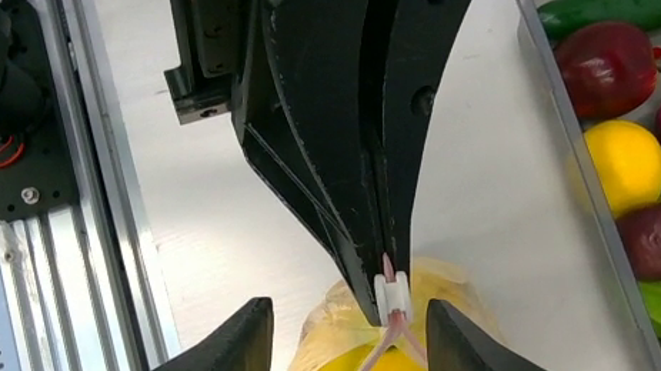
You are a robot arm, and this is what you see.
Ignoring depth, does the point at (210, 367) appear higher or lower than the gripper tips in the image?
lower

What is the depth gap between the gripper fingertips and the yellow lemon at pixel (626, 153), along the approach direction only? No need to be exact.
24 centimeters

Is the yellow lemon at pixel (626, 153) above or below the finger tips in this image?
above

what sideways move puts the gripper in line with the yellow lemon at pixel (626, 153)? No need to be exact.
21 centimeters to the right

